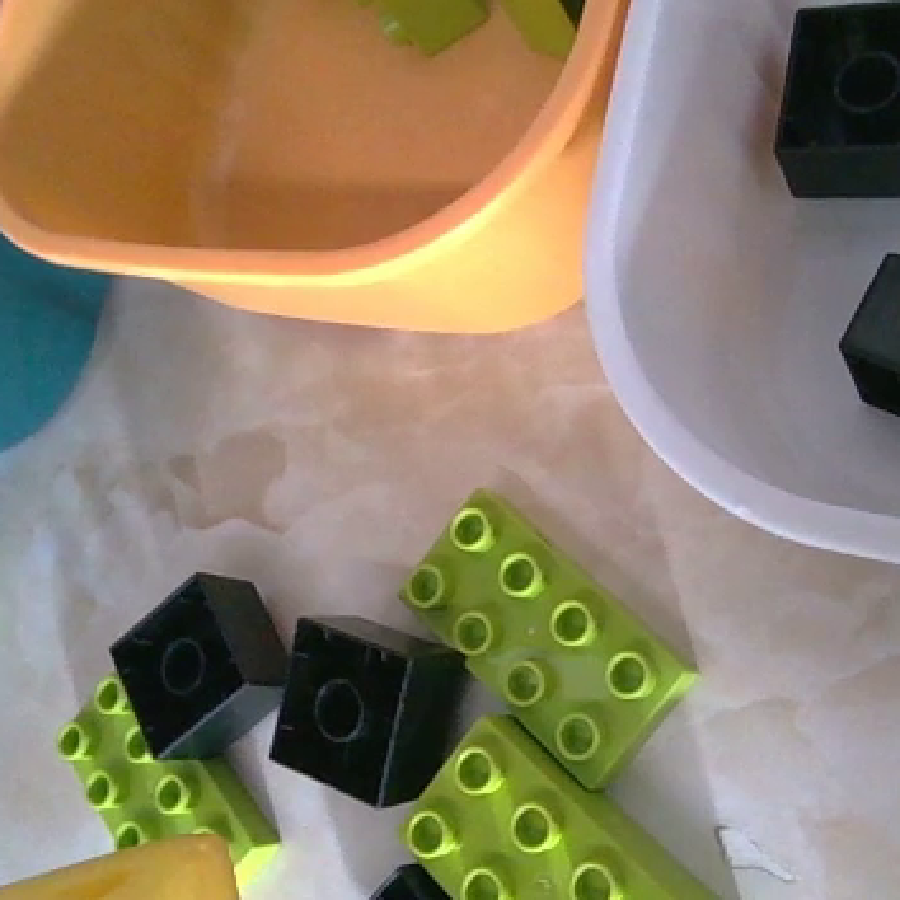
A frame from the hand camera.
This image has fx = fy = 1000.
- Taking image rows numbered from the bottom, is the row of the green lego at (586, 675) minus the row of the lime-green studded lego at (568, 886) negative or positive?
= positive
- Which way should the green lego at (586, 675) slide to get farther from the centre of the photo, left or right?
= right
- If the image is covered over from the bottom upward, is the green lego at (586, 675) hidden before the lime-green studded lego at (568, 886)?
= no
